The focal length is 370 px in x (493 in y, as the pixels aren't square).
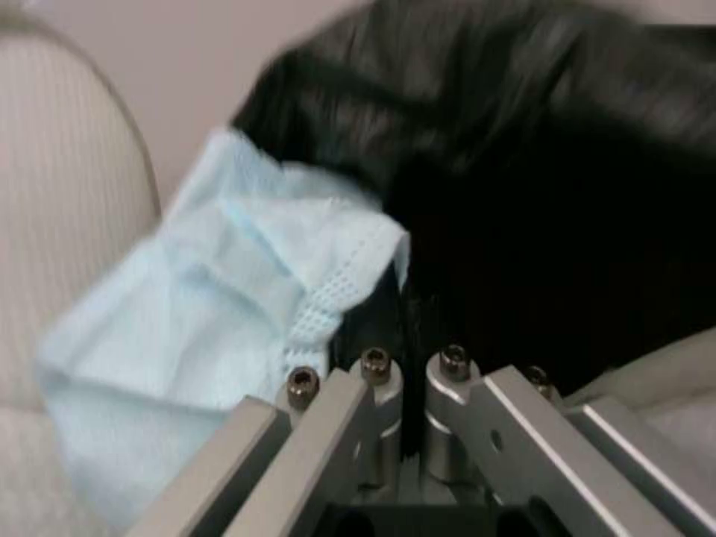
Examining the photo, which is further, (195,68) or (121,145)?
(195,68)

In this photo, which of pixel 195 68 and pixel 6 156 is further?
pixel 195 68

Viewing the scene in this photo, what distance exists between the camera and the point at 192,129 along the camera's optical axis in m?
0.55

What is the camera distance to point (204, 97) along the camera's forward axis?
557 millimetres

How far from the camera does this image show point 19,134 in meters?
0.12

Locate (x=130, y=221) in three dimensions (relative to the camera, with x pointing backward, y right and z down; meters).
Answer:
(-0.144, -0.091, -0.014)

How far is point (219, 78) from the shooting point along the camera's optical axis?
22.34 inches

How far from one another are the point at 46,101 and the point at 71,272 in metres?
0.05

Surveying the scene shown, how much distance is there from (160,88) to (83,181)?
450 millimetres

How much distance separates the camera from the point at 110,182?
0.459 feet

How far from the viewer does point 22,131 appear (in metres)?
0.12

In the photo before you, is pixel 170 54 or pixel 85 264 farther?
pixel 170 54

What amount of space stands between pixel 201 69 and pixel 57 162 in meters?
0.48

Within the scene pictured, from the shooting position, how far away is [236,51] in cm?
57.8

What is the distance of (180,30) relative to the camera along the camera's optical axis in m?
0.51

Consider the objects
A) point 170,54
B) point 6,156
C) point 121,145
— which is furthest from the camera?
point 170,54

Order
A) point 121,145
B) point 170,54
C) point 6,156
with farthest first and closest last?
1. point 170,54
2. point 121,145
3. point 6,156

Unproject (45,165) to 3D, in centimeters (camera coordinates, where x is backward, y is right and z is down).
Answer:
(-12.3, -10.7, -2.6)

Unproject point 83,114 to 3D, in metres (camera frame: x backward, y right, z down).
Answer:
(-0.137, -0.104, -0.044)

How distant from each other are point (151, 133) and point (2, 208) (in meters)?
0.46

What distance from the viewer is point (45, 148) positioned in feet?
0.41

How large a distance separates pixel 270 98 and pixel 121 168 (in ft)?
0.21

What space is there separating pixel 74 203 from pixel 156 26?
0.46 metres
